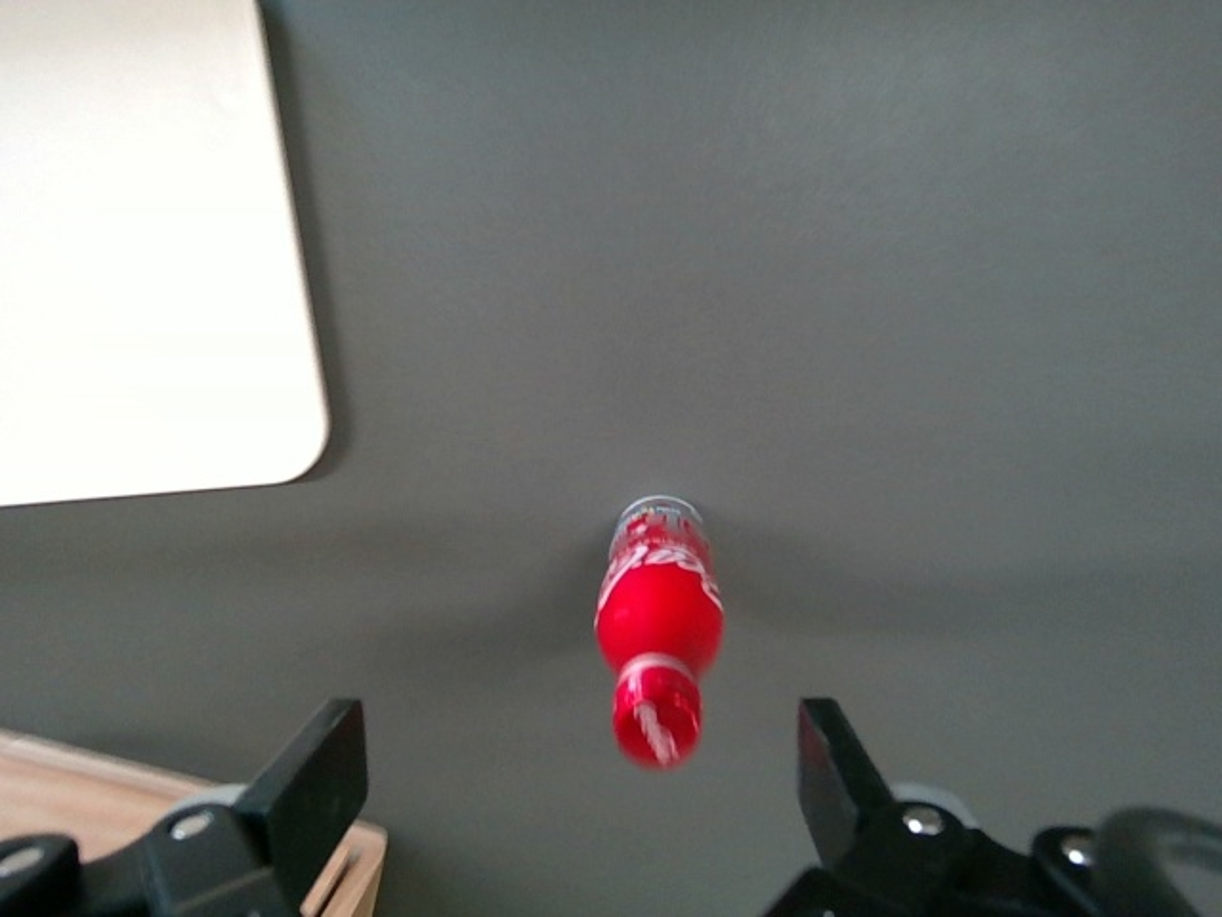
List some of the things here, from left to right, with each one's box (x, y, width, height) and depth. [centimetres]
white board: [0, 0, 328, 506], 37.4 cm
red bottle: [596, 497, 128, 271], 24.6 cm

